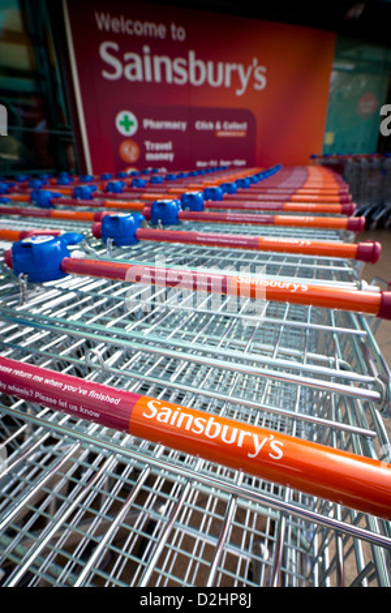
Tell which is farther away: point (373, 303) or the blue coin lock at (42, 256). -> The blue coin lock at (42, 256).
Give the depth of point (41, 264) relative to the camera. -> Approximately 16.1 inches.
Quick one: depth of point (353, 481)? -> Approximately 8.2 inches.
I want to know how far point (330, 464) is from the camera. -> Approximately 8.5 inches.
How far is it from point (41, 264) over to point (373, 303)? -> Approximately 12.8 inches.
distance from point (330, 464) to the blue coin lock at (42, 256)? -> Approximately 13.2 inches.
